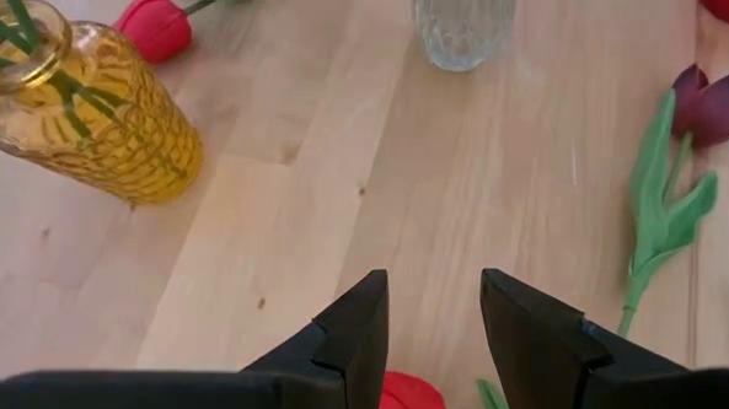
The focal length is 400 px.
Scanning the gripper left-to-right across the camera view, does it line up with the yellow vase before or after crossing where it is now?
before
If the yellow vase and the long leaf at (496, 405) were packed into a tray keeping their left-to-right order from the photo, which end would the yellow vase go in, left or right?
left
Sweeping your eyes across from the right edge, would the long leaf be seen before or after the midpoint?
before
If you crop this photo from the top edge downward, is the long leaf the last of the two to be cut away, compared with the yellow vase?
yes
